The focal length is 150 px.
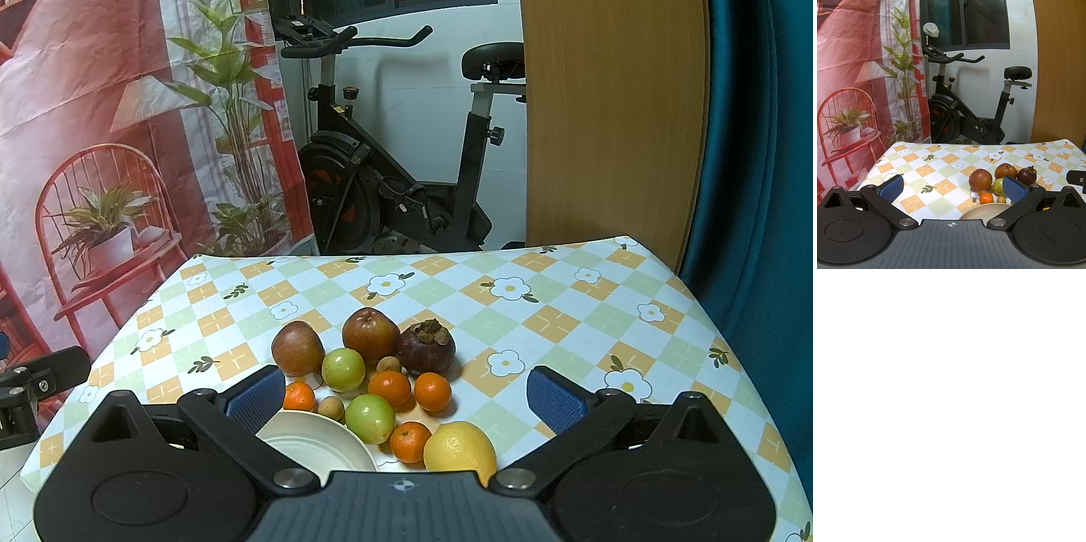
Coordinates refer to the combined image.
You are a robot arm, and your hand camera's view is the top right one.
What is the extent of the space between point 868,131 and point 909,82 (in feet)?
1.415

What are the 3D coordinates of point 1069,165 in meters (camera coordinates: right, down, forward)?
(0.443, 0.113, 0.447)

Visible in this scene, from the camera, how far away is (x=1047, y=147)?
1.889 ft

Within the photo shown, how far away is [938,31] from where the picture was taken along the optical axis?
1.439 m

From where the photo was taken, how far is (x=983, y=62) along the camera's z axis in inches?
51.19

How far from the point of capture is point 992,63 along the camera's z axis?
4.144 feet

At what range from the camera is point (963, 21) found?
52.83 inches

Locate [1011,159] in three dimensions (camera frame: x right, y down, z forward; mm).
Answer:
(217, 90, 530)

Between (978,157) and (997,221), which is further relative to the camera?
(978,157)

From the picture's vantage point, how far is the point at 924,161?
0.566 m

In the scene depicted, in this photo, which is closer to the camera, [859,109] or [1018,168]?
[1018,168]

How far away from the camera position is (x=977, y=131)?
1.285 metres

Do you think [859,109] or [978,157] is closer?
[978,157]

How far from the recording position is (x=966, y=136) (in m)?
1.388

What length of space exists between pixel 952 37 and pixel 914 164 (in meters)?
1.530

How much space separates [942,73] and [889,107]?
0.567m

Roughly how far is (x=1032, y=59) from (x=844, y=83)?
52.92 inches
